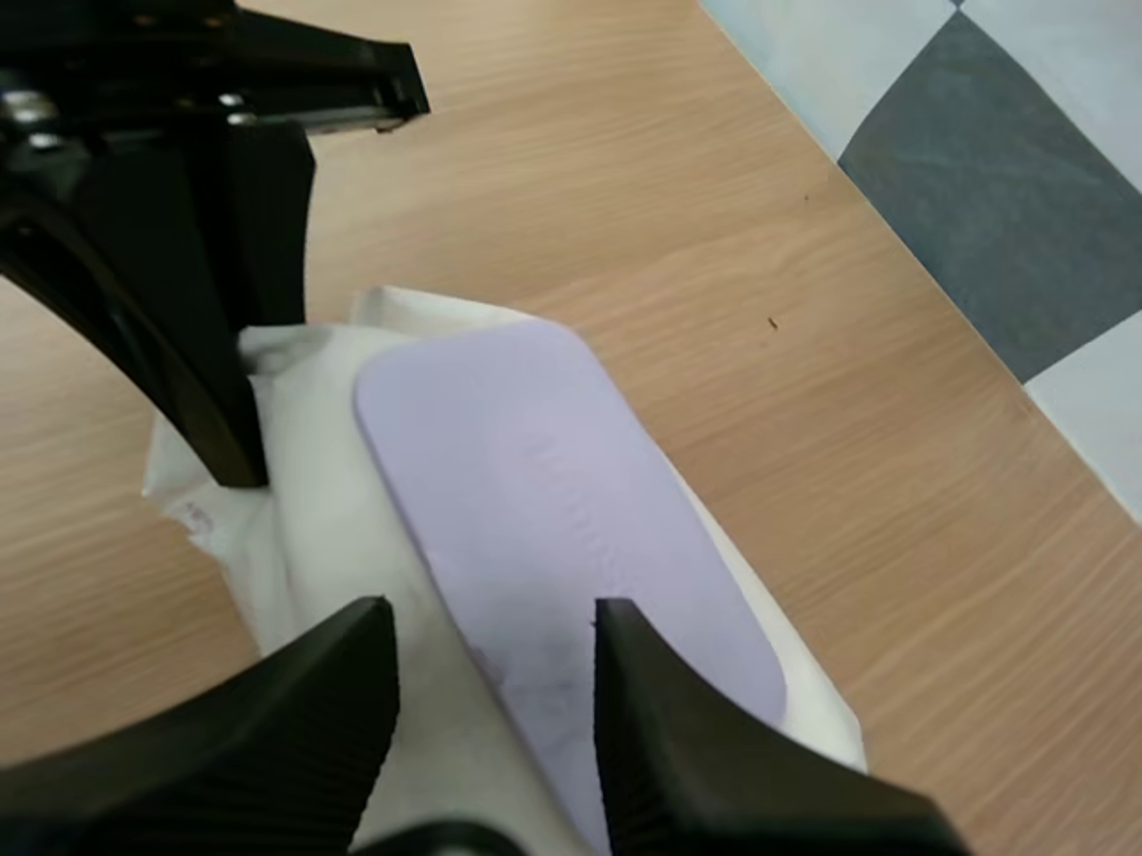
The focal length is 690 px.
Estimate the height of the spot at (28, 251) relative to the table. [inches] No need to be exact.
4 in
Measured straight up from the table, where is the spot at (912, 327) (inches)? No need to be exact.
0 in
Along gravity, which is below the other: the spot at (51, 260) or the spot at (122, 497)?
The spot at (122, 497)
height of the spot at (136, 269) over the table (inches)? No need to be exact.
4 in
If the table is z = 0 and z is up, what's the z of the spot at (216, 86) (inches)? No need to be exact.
5 in
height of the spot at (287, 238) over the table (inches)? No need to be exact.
4 in
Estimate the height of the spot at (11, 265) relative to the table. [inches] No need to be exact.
4 in
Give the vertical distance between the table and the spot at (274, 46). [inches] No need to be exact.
5 in
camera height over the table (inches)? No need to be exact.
9 in
